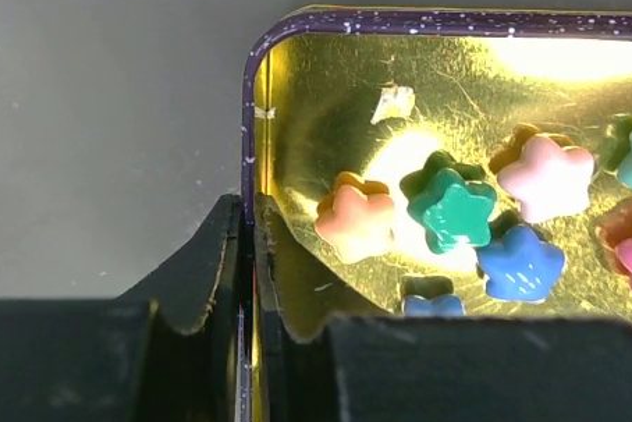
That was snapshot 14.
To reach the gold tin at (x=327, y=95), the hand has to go right.
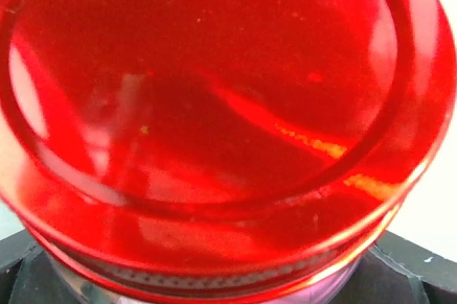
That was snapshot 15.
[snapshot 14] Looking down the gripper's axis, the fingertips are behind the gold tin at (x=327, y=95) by 30 mm.
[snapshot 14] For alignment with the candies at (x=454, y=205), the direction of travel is right.
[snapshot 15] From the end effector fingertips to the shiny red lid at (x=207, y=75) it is 98 mm.
